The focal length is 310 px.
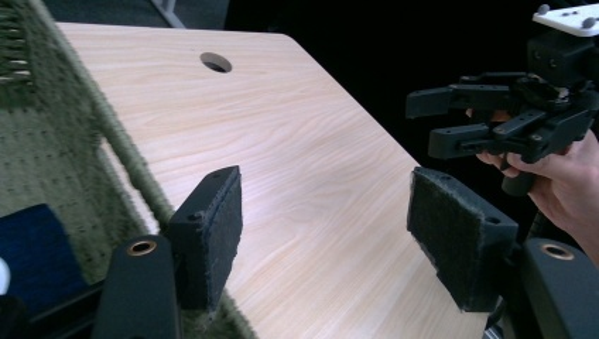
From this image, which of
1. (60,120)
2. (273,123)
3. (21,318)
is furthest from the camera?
(273,123)

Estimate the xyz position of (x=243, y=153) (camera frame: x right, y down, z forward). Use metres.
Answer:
(-0.068, -0.020, 0.372)

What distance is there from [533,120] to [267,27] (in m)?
1.612

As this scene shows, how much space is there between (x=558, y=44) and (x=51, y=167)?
40.8 centimetres

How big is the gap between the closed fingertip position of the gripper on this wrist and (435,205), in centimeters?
3.9

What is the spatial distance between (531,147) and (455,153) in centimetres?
4.9

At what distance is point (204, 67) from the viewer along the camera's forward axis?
44.6cm

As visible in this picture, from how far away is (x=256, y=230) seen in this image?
311 millimetres

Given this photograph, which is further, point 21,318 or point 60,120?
point 60,120

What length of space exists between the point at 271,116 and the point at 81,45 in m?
0.245

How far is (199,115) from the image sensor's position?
37.9 cm

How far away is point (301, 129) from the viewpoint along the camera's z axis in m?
0.461

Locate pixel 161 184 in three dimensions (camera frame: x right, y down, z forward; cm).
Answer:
(-13.3, 1.4, 29.4)

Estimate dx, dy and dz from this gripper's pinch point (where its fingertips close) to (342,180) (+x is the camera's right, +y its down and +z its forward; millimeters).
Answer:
(50, 7, 316)

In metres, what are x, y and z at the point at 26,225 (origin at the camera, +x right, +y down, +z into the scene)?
(-0.159, 0.032, 0.177)

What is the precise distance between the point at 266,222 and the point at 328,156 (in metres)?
0.166

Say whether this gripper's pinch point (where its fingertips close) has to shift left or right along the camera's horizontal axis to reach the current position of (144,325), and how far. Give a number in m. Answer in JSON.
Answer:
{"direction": "left", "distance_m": 0.034}

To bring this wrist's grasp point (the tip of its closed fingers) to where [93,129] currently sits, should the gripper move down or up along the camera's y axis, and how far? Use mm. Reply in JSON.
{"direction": "up", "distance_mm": 33}

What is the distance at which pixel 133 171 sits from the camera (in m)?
0.161

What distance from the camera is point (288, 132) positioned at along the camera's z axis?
17.42 inches

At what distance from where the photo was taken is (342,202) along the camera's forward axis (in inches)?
15.74

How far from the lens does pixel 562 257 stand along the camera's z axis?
62mm

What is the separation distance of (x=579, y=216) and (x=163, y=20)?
1984 millimetres

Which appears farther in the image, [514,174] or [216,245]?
[514,174]

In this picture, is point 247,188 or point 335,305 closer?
point 335,305

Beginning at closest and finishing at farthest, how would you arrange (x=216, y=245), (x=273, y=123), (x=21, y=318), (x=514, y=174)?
(x=21, y=318) < (x=216, y=245) < (x=514, y=174) < (x=273, y=123)

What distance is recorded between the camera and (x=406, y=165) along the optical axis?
0.538 metres
